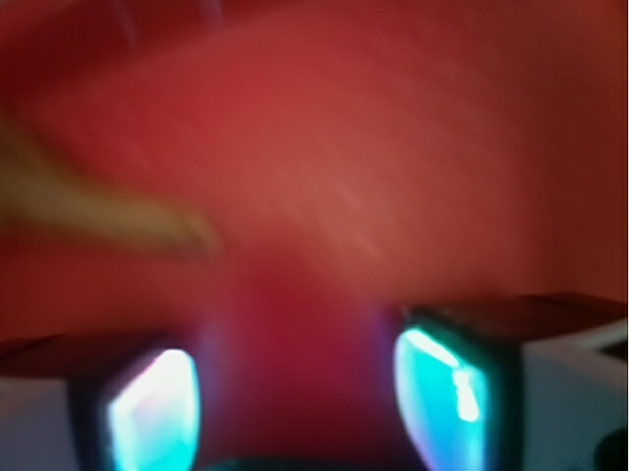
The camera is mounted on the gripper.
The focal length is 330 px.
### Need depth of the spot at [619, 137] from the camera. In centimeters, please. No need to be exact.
Looks like 8 cm.

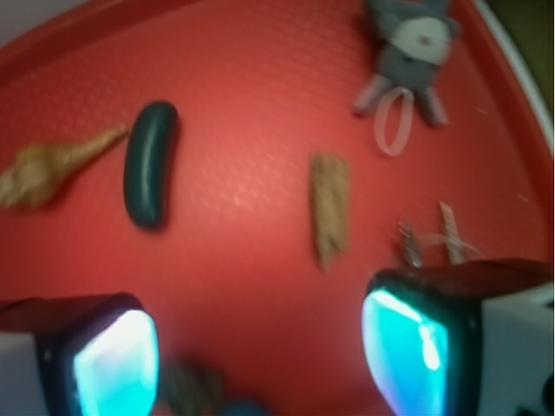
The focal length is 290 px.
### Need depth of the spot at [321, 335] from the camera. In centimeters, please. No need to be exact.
Looks like 17 cm.

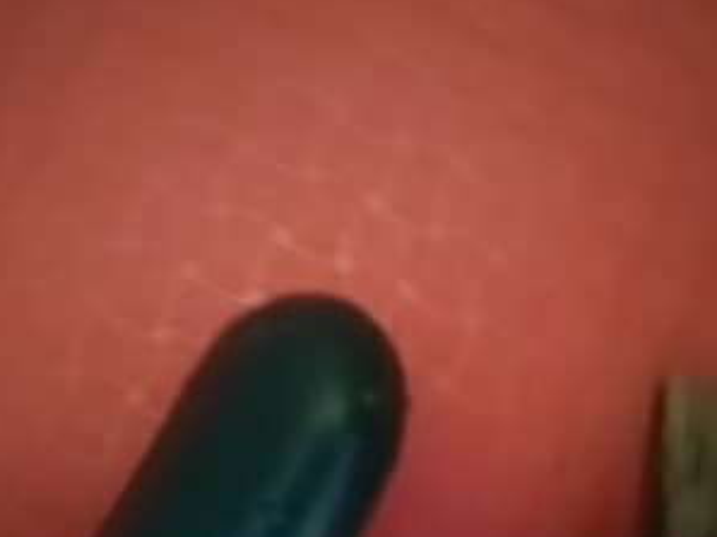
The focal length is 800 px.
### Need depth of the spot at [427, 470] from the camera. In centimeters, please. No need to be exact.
Looks like 9 cm.

